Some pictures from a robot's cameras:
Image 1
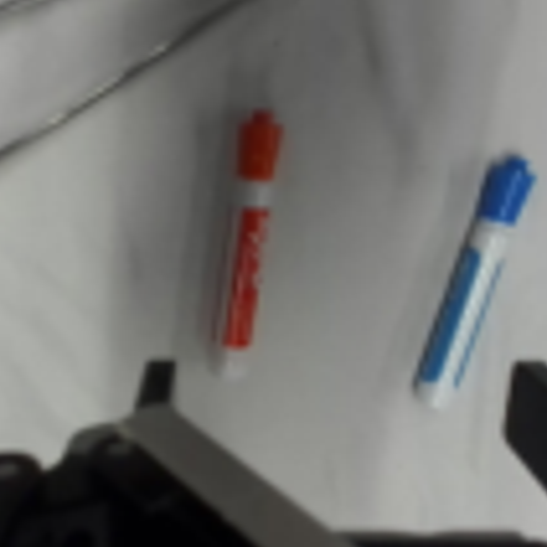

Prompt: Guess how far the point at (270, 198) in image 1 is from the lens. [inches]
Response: Somewhere near 10.8 inches.

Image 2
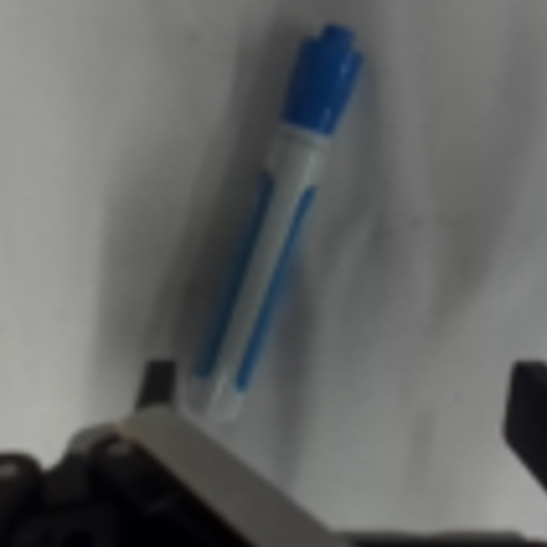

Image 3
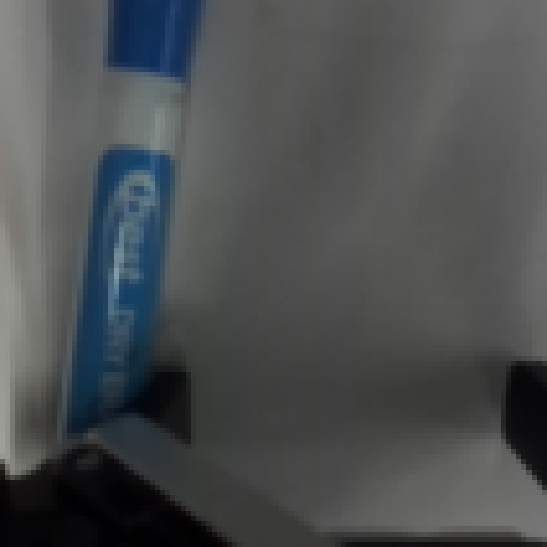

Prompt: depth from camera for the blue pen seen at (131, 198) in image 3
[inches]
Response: Maybe 4.7 inches.

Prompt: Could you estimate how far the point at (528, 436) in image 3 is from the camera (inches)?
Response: 5.5 inches.

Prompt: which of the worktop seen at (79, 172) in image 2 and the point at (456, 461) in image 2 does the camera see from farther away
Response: The more distant is the point at (456, 461) in image 2.

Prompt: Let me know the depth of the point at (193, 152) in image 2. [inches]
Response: It's about 7.4 inches away.

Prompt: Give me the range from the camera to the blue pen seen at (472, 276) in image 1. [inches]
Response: About 11.5 inches.

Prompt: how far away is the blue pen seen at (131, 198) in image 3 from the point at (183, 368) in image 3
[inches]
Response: Roughly 1.7 inches.

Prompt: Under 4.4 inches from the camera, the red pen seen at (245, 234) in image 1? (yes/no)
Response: No.

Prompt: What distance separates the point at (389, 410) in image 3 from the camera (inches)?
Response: About 6.0 inches.

